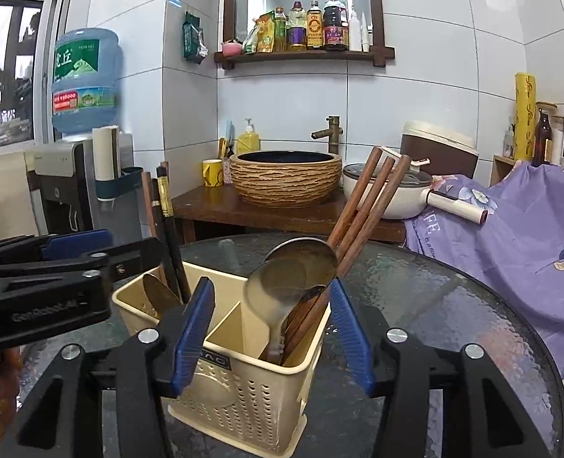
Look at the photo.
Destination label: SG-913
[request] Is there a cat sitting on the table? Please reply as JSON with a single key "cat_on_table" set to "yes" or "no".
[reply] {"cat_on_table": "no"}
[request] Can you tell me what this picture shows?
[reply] A gripper with blue-tipped fingers reaches toward a beige utensil holder with spoons and wooden-handled utensils on a round table, with a basin, a water dispenser and a shelf of bottles behind it.
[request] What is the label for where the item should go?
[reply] The destination label is SG-913.
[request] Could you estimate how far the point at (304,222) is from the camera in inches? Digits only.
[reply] 30.0
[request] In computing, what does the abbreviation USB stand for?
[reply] Universal Serial Bus
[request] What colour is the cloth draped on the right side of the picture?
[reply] Light purple
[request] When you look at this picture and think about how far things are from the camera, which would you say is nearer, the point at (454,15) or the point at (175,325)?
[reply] point at (175,325)
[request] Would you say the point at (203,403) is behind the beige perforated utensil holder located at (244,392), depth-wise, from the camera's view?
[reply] Yes
